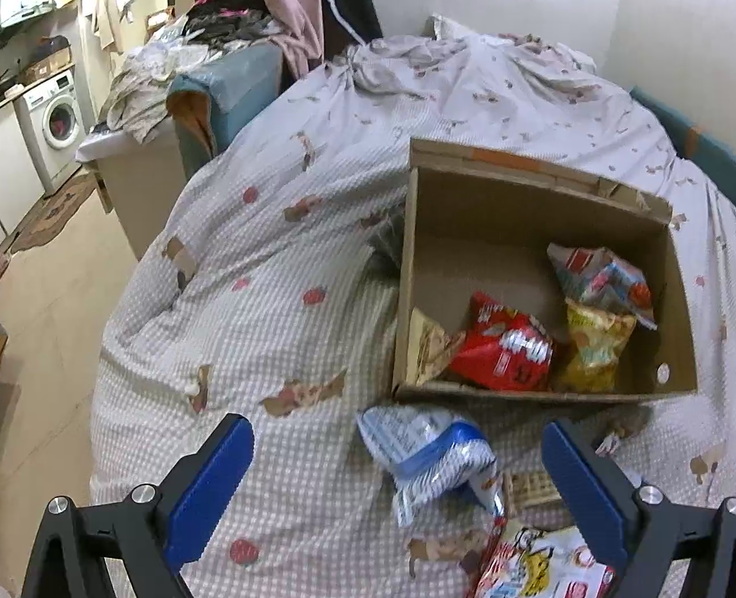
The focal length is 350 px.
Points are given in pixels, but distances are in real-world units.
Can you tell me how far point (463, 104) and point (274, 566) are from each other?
3.351 ft

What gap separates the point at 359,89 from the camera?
89.7 centimetres

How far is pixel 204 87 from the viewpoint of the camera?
1.174 ft

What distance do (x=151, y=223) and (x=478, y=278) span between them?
78.1 centimetres

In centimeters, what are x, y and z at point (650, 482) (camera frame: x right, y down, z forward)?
(26.5, 17.1, 22.0)

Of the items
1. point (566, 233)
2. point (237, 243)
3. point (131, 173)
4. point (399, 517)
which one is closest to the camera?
point (399, 517)

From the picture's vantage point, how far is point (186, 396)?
28.6 cm

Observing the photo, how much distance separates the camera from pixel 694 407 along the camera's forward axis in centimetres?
26.3

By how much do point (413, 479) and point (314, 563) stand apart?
96 millimetres

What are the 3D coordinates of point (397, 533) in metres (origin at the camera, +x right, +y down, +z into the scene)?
(0.018, 0.167, 0.212)

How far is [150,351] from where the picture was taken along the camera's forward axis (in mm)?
318

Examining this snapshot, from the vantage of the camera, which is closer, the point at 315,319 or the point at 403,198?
the point at 315,319

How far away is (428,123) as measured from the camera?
692mm

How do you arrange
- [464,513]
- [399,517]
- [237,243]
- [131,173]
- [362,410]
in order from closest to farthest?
[399,517], [464,513], [362,410], [237,243], [131,173]

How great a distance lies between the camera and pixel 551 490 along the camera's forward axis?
0.220m

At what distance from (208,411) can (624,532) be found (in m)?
0.312

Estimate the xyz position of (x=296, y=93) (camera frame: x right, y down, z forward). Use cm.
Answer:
(-16.2, -44.6, 66.6)

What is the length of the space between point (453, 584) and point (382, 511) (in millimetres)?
78

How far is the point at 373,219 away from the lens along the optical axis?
0.455m

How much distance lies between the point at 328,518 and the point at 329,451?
52 mm

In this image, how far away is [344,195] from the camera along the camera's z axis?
45.0cm

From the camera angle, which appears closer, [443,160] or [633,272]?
[633,272]

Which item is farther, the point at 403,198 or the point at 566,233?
the point at 403,198
